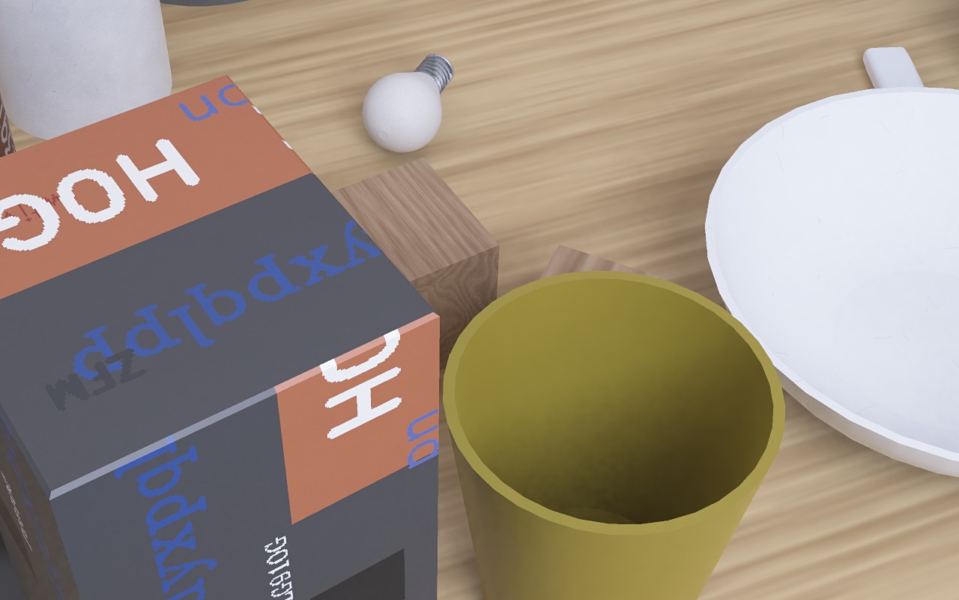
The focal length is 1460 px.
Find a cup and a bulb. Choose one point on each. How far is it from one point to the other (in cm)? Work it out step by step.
Cup: at (607, 436), depth ~ 43.4 cm
Bulb: at (407, 106), depth ~ 55.0 cm
Difference across the image ~ 13.1 cm
Depth difference = 55.0 - 43.4 = 11.6 cm
Total distance = sqrt(difference across the image**2 + depth difference**2) = sqrt(13.1**2 + 11.6**2) = 17.5 cm
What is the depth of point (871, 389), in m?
0.489
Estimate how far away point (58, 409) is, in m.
0.228
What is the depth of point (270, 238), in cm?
25.6
